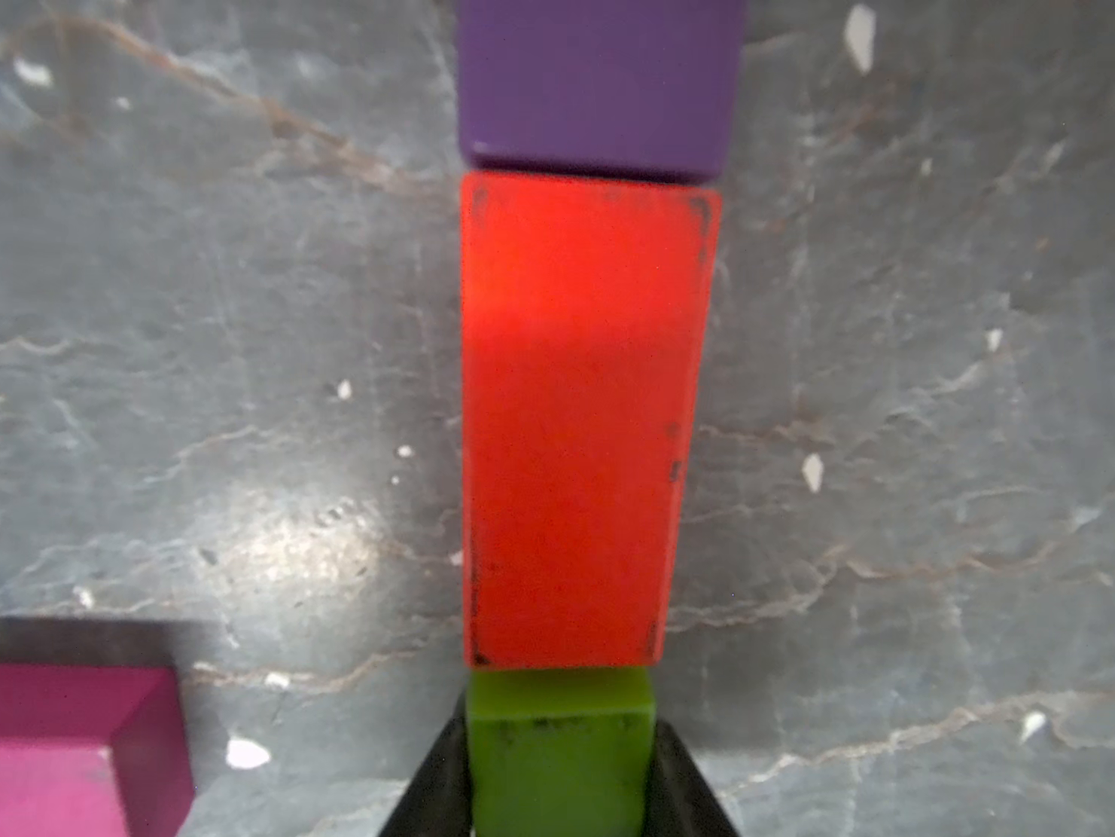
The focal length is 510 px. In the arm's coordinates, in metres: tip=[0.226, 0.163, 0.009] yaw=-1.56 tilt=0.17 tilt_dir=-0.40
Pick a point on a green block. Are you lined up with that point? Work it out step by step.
Green block: pixel (558, 726)
Where the gripper would land: (567, 742)
Error right in the image ≈ -0.003 m
Error up in the image ≈ 0.016 m
Image right, in the arm's axes = (cos(yaw), sin(yaw)) = (cos(-1.56), sin(-1.56)) = (0.011, -1.000)
Image up, in the arm's axes = (-sin(yaw), cos(yaw)) = (1.000, 0.011)
Move = error right × image right + error up × image up = -0.003 × (0.011, -1.000) + 0.016 × (1.000, 0.011) = (0.016, 0.003) m
Goal = tip + move = (0.226, 0.163) + (0.016, 0.003) = (0.242, 0.166) m
Distance to move = √(0.016² + 0.003²) = 0.016 m
Lined up (within 0.02 m)? 0.016 < 0.02, so yes
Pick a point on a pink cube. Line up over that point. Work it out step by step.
Pink cube: pixel (36, 764)
Where the gripper would land: (567, 742)
Error right in the image ≈ -0.078 m
Error up in the image ≈ 0.014 m (measured in the arm's xy plane; from this camera angle, the point appears below the landing spot)
Image right, in the arm's axes = (cos(yaw), sin(yaw)) = (cos(-1.56), sin(-1.56)) = (0.011, -1.000)
Image up, in the arm's axes = (-sin(yaw), cos(yaw)) = (1.000, 0.011)
Move = error right × image right + error up × image up = -0.078 × (0.011, -1.000) + 0.014 × (1.000, 0.011) = (0.013, 0.078) m
Goal = tip + move = (0.226, 0.163) + (0.013, 0.078) = (0.239, 0.241) m
Distance to move = √(0.013² + 0.078²) = 0.079 m
Lined up to begin with (within 0.02 m)? 0.079 ≥ 0.02, so no
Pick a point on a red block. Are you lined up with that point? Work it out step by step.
Red block: pixel (583, 255)
Where the gripper would land: (567, 742)
Error right in the image ≈ 0.000 m
Error up in the image ≈ 0.079 m
Image right, in the arm's axes = (cos(yaw), sin(yaw)) = (cos(-1.56), sin(-1.56)) = (0.011, -1.000)
Image up, in the arm's axes = (-sin(yaw), cos(yaw)) = (1.000, 0.011)
Move = error right × image right + error up × image up = 0.000 × (0.011, -1.000) + 0.079 × (1.000, 0.011) = (0.079, 0.001) m
Goal = tip + move = (0.226, 0.163) + (0.079, 0.001) = (0.305, 0.164) m
Distance to move = √(0.079² + 0.001²) = 0.079 m
Lined up (within 0.02 m)? 0.079 ≥ 0.02, so no
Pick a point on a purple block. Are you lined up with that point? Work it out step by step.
Purple block: pixel (598, 86)
Where the gripper would land: (567, 742)
Error right in the image ≈ 0.001 m
Error up in the image ≈ 0.095 m
Image right, in the arm's axes = (cos(yaw), sin(yaw)) = (cos(-1.56), sin(-1.56)) = (0.011, -1.000)
Image up, in the arm's axes = (-sin(yaw), cos(yaw)) = (1.000, 0.011)
Move = error right × image right + error up × image up = 0.001 × (0.011, -1.000) + 0.095 × (1.000, 0.011) = (0.095, 0.000) m
Goal = tip + move = (0.226, 0.163) + (0.095, 0.000) = (0.321, 0.163) m
Distance to move = √(0.095² + 0.000²) = 0.095 m
Lined up (within 0.02 m)? 0.095 ≥ 0.02, so no
